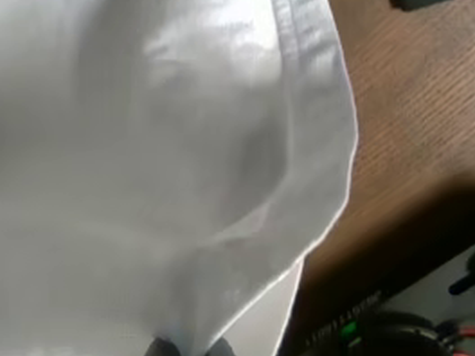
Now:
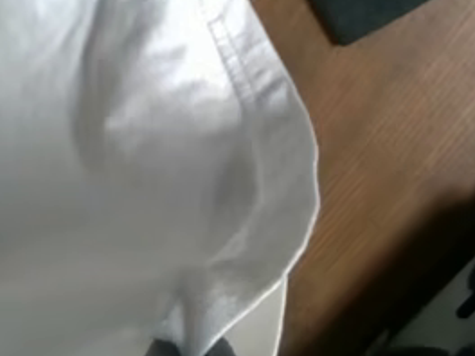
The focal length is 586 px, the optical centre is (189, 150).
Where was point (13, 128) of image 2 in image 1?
[47, 28]
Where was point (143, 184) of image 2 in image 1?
[171, 110]
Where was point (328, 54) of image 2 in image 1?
[386, 16]
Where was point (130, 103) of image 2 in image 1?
[172, 28]
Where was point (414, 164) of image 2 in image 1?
[441, 141]
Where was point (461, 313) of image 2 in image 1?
[453, 290]
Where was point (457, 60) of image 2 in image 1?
out of view
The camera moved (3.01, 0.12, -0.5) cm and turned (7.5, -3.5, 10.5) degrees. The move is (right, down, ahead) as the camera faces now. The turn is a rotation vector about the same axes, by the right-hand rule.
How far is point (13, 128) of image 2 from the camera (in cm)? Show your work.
In image 1: (47, 28)
Lens distortion: small
Without the rotation = (47, 28) rotated by (-7.5, 3.5, -10.5) degrees = (74, 131)
Disparity in x = 74 - 13 = 61 px
Pixels from centre = 74 - 189 = -115 px
Depth = (focal length * move right - pixels from centre * move ahead) / disparity = (586 * 3.01 - (-115) * (-0.5)) / 61 = (1763.86 - 57.5) / 61 = 1706.36 / 61 = 28.0 cm
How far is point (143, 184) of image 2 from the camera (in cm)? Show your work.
In image 1: (171, 110)
Lens distortion: small
Without the rotation = (171, 110) rotated by (-7.5, 3.5, -10.5) degrees = (207, 187)
Disparity in x = 207 - 143 = 64 px
Pixels from centre = 207 - 189 = 18 px
Depth = (focal length * move right - pixels from centre * move ahead) / disparity = (586 * 3.01 - 18 * (-0.5)) / 64 = (1763.86 - (-9)) / 64 = 1772.86 / 64 = 27.7 cm
